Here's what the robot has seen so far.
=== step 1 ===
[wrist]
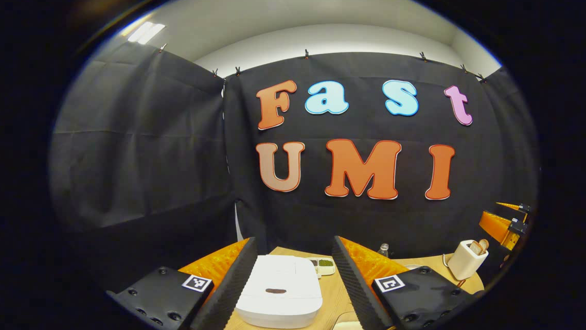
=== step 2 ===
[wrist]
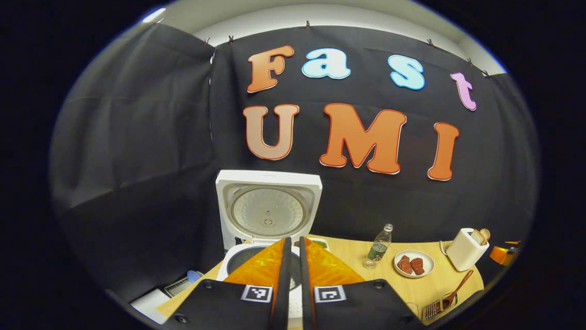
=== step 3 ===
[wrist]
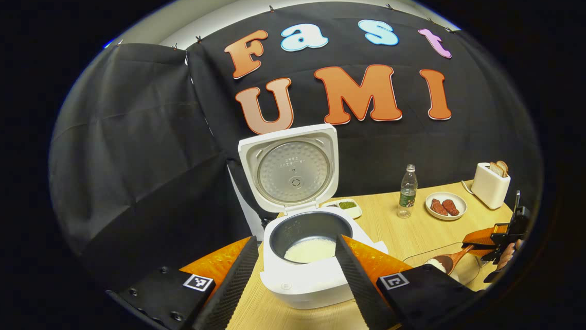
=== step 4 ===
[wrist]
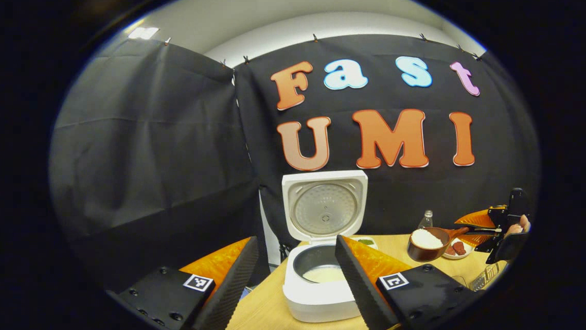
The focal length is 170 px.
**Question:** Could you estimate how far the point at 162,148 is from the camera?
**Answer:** 53.3 cm

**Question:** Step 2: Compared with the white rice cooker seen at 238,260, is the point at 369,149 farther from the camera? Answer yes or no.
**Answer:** yes

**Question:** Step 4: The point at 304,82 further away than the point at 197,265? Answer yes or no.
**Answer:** yes

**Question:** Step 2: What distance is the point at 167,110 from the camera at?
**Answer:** 60.6 cm

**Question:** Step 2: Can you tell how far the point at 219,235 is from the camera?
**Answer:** 108.4 cm

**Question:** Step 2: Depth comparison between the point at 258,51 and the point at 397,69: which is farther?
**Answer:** the point at 258,51

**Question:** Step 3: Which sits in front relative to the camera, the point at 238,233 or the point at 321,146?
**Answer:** the point at 321,146

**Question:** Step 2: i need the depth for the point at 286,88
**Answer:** 77.0 cm

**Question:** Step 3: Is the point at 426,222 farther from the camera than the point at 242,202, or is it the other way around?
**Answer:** the point at 242,202

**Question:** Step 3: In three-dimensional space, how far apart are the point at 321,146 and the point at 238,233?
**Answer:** 98.2 cm

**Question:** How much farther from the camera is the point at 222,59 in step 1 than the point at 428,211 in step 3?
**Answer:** 86.7 cm

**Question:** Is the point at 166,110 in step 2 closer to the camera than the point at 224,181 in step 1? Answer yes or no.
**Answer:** yes

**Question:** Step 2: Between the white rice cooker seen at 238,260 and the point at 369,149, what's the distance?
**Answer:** 69.4 cm

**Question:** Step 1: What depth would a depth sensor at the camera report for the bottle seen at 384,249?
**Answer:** 46.5 cm

